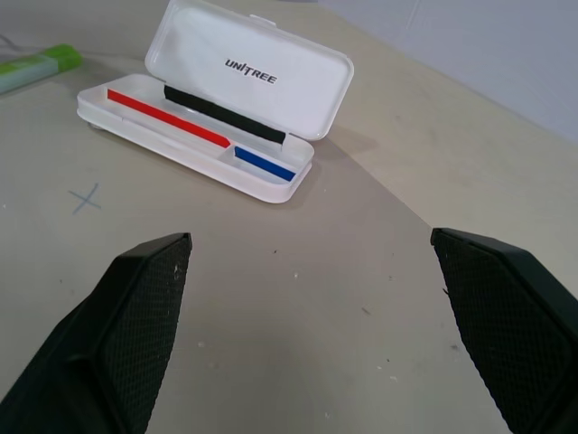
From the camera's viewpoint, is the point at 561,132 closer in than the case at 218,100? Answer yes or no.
no
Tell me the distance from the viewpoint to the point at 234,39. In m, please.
0.313 meters
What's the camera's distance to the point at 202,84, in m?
0.316 meters
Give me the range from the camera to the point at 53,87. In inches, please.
12.5 inches
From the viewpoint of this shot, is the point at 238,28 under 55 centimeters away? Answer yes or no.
yes
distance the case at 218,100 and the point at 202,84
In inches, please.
0.8 inches
